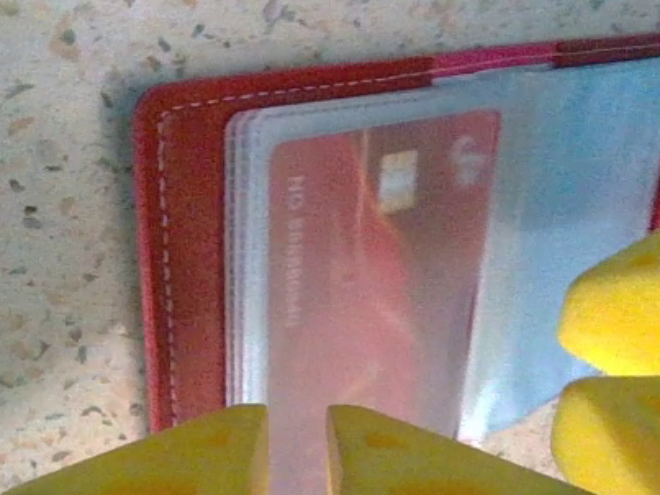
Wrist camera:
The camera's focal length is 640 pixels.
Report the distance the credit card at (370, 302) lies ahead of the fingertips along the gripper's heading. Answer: Estimated 1.2 in.
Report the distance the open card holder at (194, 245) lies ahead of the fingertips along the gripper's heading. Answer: Estimated 0.7 in.
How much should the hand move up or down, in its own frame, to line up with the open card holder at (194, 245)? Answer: It's 0.9 in up in the gripper's frame.
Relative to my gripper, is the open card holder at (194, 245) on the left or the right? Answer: Easy: left.
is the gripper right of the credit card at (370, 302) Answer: no
